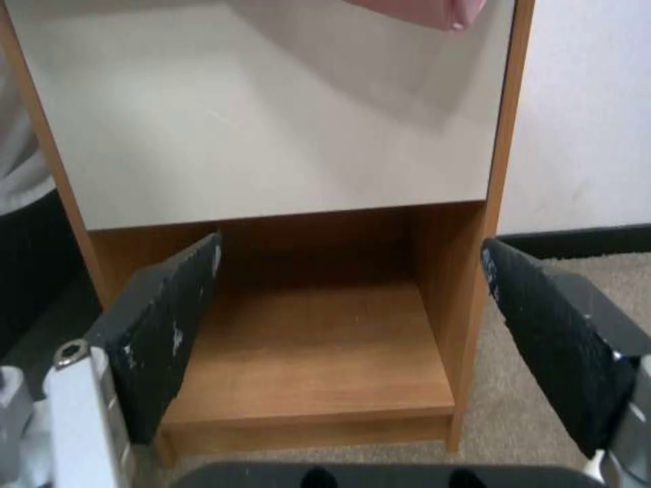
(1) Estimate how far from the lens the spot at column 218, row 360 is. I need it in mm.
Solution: Around 465 millimetres.
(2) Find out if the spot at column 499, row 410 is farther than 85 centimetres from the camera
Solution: No
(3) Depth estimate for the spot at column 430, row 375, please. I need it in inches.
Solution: Maybe 16.6 inches.
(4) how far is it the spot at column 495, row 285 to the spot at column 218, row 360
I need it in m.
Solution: I get 0.429 metres.
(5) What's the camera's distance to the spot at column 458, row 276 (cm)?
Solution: It's about 36.9 centimetres away.
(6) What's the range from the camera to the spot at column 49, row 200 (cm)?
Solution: The camera is 31.8 centimetres from the spot at column 49, row 200.
